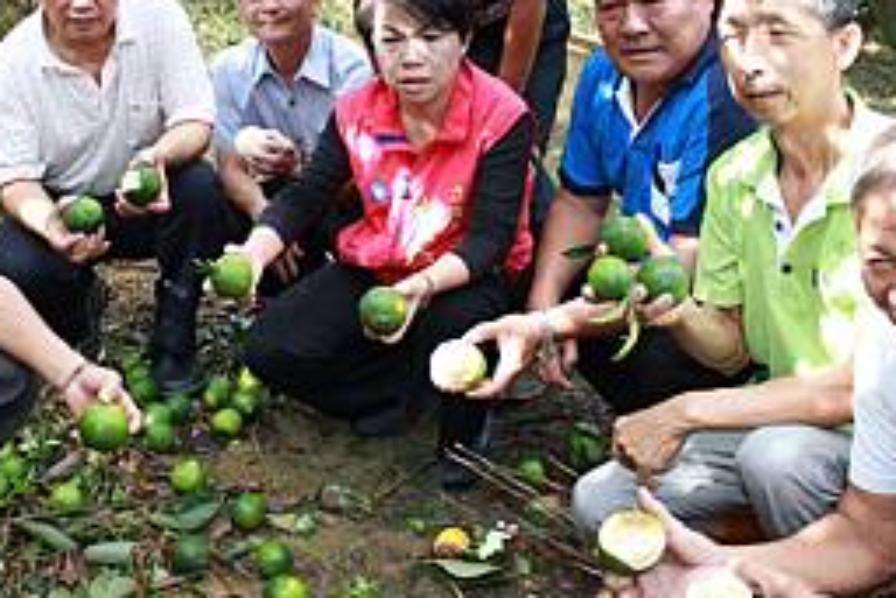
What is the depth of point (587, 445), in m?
4.211
